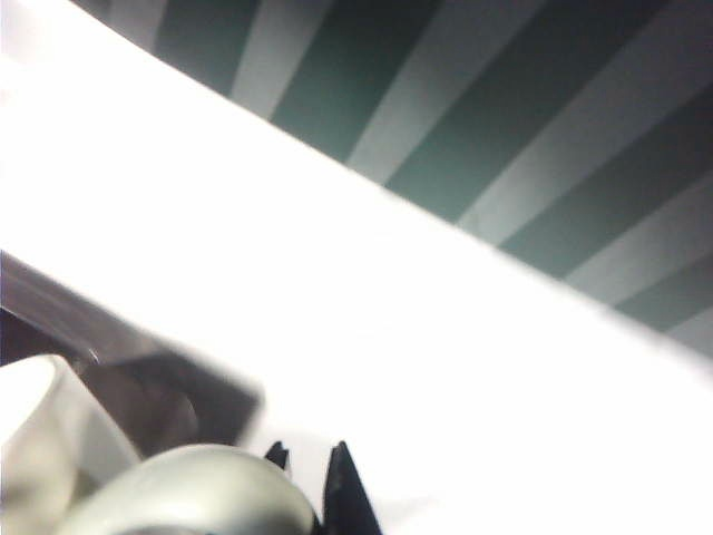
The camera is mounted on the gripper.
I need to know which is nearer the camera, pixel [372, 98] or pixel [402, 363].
Pixel [372, 98], by the look of it.
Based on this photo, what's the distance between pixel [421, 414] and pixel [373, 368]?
Best guess: 38 mm.
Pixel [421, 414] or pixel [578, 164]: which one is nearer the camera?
Should be pixel [578, 164].
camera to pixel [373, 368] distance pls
Pixel [373, 368] sits about 297 mm away.
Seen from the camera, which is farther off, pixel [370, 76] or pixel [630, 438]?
Pixel [630, 438] is the farther one.
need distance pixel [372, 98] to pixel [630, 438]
About 281 mm.
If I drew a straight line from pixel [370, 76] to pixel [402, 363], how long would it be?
Around 164 mm, point to point.
